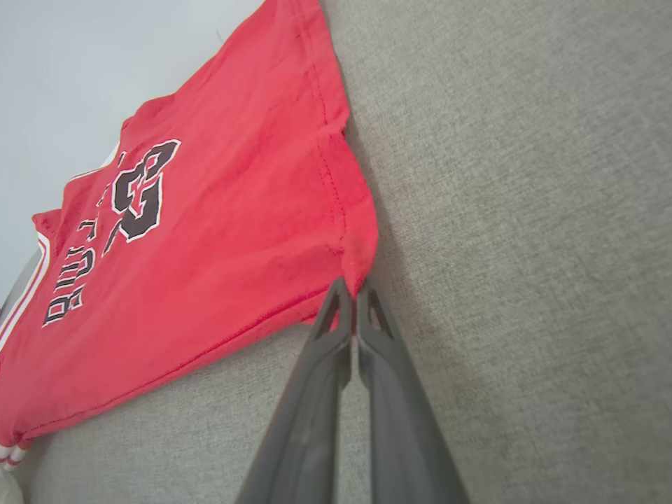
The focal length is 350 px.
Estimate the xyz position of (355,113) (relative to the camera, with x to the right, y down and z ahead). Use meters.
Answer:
(0.010, -0.066, 0.169)

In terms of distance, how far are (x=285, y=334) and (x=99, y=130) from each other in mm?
677

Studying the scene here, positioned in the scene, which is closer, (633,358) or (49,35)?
(633,358)

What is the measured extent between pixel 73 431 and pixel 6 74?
61.9cm

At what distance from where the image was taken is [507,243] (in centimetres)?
10.1

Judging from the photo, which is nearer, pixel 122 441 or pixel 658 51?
pixel 658 51

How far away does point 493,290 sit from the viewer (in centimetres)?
9.9

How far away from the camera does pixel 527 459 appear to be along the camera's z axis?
8.0 cm

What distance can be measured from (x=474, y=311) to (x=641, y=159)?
6.2cm

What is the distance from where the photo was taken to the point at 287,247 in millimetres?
151

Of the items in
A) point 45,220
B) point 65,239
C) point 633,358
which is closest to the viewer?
point 633,358

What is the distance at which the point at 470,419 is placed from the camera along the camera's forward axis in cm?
9.1

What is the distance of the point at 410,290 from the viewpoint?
0.375ft

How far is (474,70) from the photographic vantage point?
135 millimetres

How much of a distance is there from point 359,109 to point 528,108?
0.079 metres

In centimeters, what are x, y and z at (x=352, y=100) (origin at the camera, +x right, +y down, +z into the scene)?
(0.9, -7.5, 17.5)

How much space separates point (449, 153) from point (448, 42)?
6.2cm

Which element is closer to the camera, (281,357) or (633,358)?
(633,358)

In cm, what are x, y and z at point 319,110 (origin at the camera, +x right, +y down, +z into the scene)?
(-0.8, -7.1, 17.9)

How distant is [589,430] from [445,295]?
0.170 ft

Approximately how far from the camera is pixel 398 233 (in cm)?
12.6

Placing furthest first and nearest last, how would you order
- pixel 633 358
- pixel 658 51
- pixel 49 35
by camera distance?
pixel 49 35 > pixel 658 51 > pixel 633 358

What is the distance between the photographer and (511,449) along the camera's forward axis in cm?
8.3
